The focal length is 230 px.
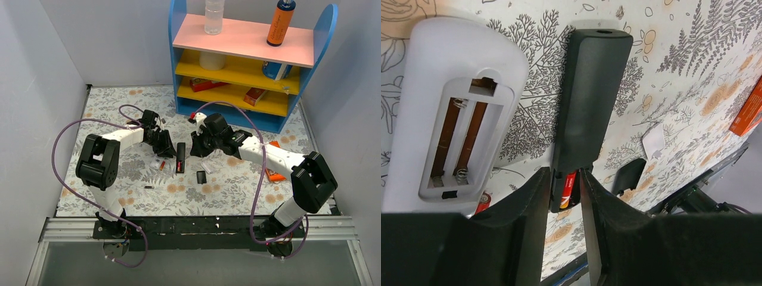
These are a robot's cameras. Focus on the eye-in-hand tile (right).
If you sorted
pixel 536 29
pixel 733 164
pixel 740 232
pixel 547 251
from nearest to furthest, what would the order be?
1. pixel 740 232
2. pixel 536 29
3. pixel 547 251
4. pixel 733 164

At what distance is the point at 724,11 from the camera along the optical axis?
18.8 centimetres

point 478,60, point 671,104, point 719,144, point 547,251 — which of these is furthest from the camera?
point 719,144

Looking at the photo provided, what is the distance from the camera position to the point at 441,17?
0.264ft

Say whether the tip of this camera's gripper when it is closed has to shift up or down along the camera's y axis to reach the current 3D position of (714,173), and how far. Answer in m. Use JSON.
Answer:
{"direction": "down", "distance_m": 0.059}

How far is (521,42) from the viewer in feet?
0.352

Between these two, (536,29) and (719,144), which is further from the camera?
(719,144)

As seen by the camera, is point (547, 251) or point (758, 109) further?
point (758, 109)

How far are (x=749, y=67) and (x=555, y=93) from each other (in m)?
0.300

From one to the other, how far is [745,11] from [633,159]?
16.9 centimetres

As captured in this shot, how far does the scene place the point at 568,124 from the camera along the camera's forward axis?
0.144 m

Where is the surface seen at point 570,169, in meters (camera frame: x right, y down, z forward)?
(0.003, 0.018, 0.174)

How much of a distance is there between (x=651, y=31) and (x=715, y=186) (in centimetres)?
80.2

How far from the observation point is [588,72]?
12.4 centimetres

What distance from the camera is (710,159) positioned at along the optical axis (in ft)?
1.634

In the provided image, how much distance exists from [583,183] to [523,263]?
61 millimetres

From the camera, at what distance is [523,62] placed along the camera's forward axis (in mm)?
97

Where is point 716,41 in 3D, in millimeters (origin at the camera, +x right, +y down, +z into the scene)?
(137, -95, 211)

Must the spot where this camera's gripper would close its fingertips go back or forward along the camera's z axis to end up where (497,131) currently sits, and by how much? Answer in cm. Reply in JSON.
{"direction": "back", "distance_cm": 4.3}

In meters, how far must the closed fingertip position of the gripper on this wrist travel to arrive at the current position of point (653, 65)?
0.107

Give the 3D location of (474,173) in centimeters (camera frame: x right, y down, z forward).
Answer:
(-4.6, 1.4, 11.6)

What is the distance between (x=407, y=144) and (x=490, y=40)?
0.171 feet

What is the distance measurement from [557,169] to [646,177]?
0.640ft

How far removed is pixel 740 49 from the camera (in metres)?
0.251

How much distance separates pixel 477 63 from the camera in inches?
3.26

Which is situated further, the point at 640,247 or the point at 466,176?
the point at 466,176

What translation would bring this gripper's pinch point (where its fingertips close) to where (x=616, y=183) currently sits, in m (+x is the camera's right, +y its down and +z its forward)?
(0.058, 0.026, 0.119)
